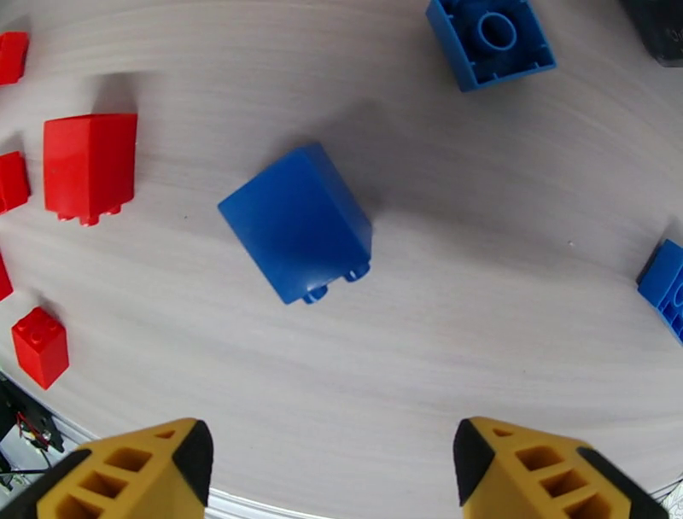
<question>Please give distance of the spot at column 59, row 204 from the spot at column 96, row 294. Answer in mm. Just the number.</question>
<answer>69</answer>
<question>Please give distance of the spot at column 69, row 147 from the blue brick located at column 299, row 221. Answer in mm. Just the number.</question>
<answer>94</answer>
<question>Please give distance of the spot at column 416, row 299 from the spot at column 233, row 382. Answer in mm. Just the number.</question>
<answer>99</answer>
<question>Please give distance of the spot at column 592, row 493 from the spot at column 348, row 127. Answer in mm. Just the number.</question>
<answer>128</answer>
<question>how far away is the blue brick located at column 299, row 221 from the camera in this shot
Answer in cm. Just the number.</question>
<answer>10</answer>
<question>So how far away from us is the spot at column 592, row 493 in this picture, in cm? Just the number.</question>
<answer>4</answer>
